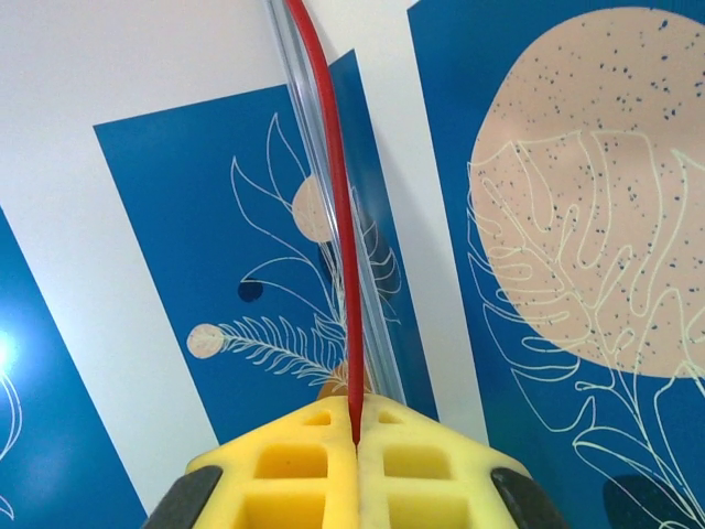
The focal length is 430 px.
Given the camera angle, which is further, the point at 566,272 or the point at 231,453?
the point at 566,272

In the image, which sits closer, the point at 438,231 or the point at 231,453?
the point at 231,453

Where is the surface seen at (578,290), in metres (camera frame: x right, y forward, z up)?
(0.167, 0.314, -0.019)

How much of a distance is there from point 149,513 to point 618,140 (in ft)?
2.354

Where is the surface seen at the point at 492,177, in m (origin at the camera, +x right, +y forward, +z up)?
(0.118, 0.358, 0.072)

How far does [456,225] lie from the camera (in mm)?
424

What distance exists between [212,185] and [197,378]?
272 mm

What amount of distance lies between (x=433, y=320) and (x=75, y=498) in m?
0.532

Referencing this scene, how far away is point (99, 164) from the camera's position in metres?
0.530

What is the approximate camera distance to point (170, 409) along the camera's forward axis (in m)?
0.605

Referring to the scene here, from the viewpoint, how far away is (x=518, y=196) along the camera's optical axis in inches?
13.34

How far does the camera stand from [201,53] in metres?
0.554

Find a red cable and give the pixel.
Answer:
[339,220]

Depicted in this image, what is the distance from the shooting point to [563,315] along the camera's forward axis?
33.5cm

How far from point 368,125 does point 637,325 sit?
0.354 metres

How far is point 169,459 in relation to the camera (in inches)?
24.18

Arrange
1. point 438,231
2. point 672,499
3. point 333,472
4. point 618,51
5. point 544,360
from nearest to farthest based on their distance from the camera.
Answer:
point 333,472
point 618,51
point 672,499
point 544,360
point 438,231

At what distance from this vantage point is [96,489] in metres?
0.583
